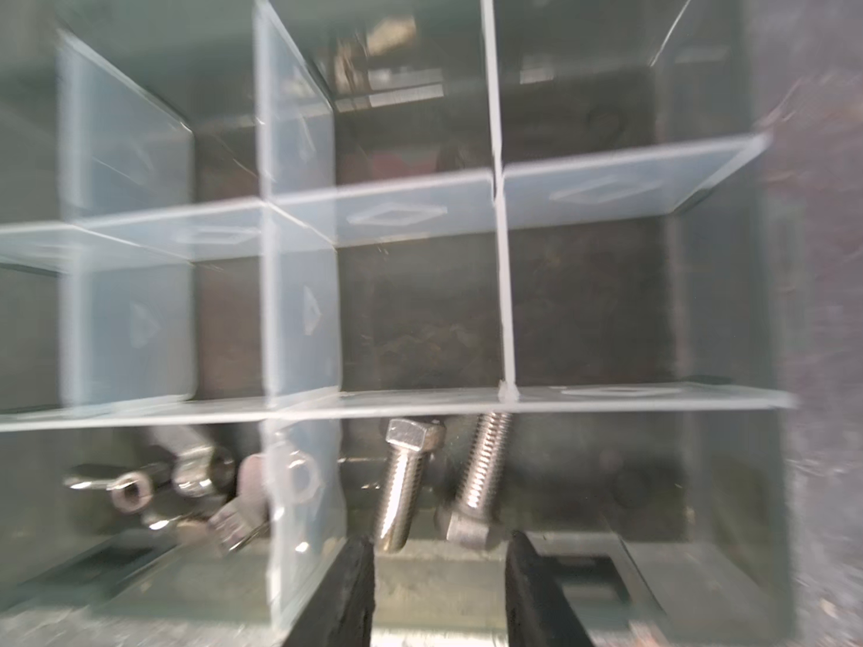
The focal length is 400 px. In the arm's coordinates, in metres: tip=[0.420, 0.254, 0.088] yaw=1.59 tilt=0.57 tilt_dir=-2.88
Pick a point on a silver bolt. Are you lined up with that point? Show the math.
Silver bolt: pixel (415, 438)
Going straight down, the gripper lands at: (458, 489)
Error right in the picture ≈ -0.016 m
Error up in the picture ≈ 0.019 m
Picture right, in the arm's axes = (cos(yaw), sin(yaw)) = (cos(1.59), sin(1.59)) = (-0.019, 1.000)
Picture up, in the arm's axes = (-sin(yaw), cos(yaw)) = (-1.000, -0.019)
Move = error right × picture right + error up × picture up = -0.016 × (-0.019, 1.000) + 0.019 × (-1.000, -0.019) = (-0.019, -0.016) m
Target = tip + move = (0.420, 0.254) + (-0.019, -0.016) = (0.401, 0.238) m
Length of the move = √((-0.019)² + (-0.016)²) = 0.025 m
Lined up (within 0.02 m)? 0.025 ≥ 0.02, so no
